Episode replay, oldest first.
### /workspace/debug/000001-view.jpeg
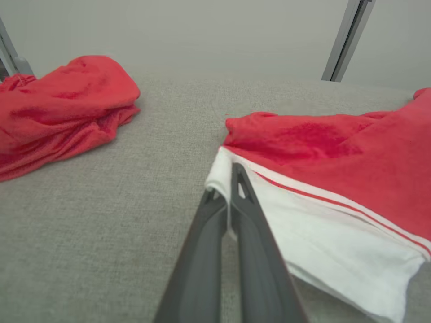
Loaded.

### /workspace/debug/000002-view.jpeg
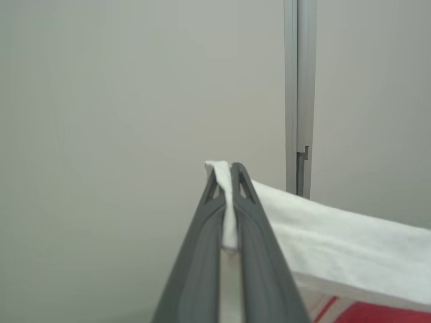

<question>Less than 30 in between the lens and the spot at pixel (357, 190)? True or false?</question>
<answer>true</answer>
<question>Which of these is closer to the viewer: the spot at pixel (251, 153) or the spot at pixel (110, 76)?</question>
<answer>the spot at pixel (110, 76)</answer>
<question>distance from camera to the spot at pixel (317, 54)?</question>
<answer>17.1 in</answer>
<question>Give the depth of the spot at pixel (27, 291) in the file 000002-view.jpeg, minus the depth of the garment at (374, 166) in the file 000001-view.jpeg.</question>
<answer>13.5 in</answer>
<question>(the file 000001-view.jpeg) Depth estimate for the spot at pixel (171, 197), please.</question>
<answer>7.0 in</answer>
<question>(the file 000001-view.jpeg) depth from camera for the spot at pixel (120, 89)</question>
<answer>9.7 in</answer>
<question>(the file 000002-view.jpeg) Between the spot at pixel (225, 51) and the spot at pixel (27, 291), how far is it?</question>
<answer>26.6 in</answer>
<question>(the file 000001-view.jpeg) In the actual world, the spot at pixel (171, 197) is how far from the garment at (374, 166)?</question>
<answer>6.6 in</answer>
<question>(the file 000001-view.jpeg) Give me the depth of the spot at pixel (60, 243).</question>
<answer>6.1 in</answer>
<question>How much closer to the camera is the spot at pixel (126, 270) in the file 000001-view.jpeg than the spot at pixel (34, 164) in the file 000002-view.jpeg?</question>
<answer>11.5 in</answer>
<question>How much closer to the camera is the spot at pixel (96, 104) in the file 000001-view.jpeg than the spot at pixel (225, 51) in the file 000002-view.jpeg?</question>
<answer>8.2 in</answer>
